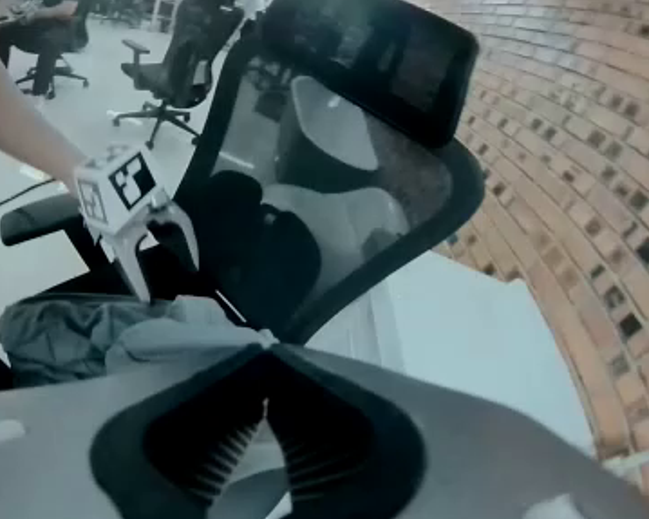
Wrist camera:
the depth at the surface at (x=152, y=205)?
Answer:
Depth: 279 mm.
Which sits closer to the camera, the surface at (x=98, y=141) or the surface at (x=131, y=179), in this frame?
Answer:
I'd say the surface at (x=131, y=179).
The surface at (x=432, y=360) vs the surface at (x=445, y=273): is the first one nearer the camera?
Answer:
Yep
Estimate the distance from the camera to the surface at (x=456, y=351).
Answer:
Looks like 591 mm.
